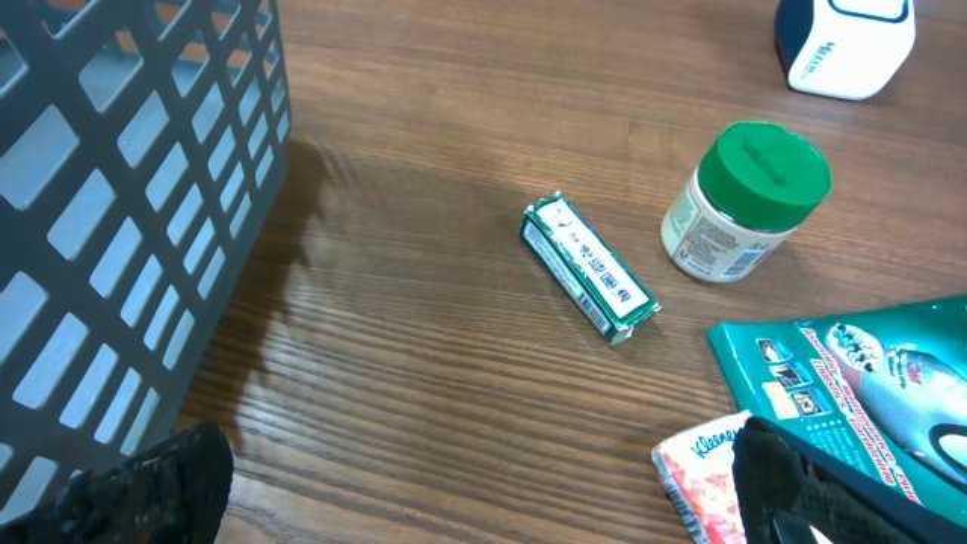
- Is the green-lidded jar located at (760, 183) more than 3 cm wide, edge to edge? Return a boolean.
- True
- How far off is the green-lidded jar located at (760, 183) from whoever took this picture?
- 26.2 cm.
